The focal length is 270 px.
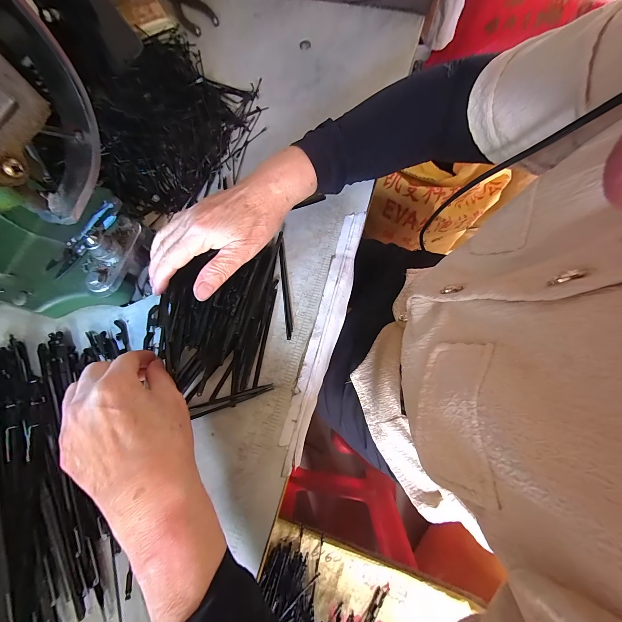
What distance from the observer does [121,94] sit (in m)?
0.312

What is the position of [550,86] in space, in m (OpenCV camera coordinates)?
(0.172, -0.161, 0.192)

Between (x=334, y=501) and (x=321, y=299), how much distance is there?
0.682m

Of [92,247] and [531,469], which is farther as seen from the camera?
[92,247]

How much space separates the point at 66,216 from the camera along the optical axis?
20.6 centimetres

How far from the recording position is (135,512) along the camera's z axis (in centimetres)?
15.5

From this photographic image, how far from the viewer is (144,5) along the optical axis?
0.397 m

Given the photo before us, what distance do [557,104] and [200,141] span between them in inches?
13.76

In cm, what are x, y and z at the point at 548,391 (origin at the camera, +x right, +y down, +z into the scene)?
(12.4, 4.2, 14.0)

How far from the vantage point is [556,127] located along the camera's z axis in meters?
0.198

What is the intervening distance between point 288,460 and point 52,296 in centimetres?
27.7

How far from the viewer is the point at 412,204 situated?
0.572 meters

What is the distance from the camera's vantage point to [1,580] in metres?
0.207

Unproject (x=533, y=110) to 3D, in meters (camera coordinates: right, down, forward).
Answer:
(0.169, -0.152, 0.202)

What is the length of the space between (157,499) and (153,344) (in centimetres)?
15.1

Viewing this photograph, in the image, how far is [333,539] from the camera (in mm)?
406

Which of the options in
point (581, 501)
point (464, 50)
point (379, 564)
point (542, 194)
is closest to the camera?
point (581, 501)

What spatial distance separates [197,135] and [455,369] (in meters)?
0.384

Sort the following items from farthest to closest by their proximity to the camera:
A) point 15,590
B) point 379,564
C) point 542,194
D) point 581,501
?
point 379,564, point 15,590, point 542,194, point 581,501

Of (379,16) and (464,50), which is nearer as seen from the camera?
(379,16)

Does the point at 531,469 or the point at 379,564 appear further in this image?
the point at 379,564

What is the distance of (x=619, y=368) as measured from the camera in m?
0.119
